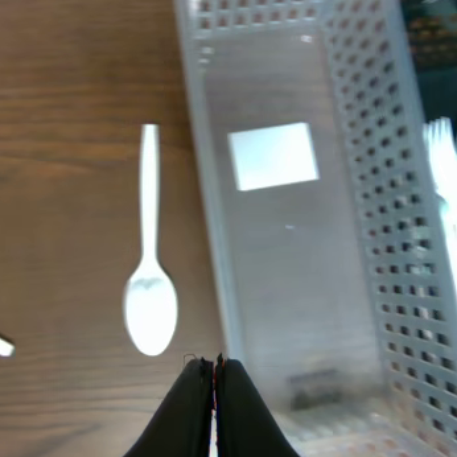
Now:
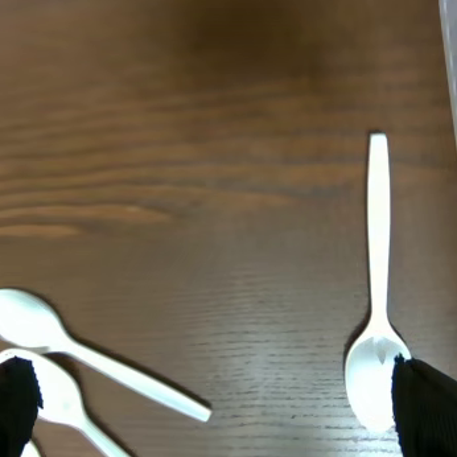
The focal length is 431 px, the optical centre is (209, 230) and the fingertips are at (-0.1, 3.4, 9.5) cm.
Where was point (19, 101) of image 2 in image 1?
out of view
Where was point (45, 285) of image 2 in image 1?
out of view
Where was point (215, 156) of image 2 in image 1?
[32, 135]
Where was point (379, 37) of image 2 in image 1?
[155, 61]
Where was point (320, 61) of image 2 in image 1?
[114, 73]
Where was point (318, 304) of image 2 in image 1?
[107, 251]
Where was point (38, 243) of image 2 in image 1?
out of view
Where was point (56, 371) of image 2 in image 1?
out of view
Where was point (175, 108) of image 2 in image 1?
[1, 97]
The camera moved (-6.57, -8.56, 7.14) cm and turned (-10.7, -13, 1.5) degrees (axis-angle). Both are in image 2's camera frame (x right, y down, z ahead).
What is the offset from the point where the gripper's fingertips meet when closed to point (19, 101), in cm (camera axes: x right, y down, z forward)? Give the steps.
In image 1: out of view, so can't triangulate
Estimated depth ≈ 27.3 cm
Right of the camera ≈ -12.2 cm
Down from the camera ≈ -8.3 cm
From the fingertips = (right, down, depth) - fingertips = (-12.2, -8.3, 27.3) - (-0.1, 3.4, 9.5) = (-12.1, -11.7, 17.8) cm
Between the fingers? no
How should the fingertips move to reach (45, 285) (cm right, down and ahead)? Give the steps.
In image 1: out of view, so can't triangulate
Estimated depth ≈ 27.9 cm
Right of the camera = (x - centre x) * depth / focal length = (45 - 209) * 27.9 / 431 = -10.6 cm
Down from the camera = (y - centre y) * depth / focal length = (285 - 230) * 27.9 / 431 = 3.6 cm
From the fingertips = (right, down, depth) - fingertips = (-10.6, 3.6, 27.9) - (-0.1, 3.4, 9.5) = (-10.5, 0.2, 18.4) cm
Between the fingers? no
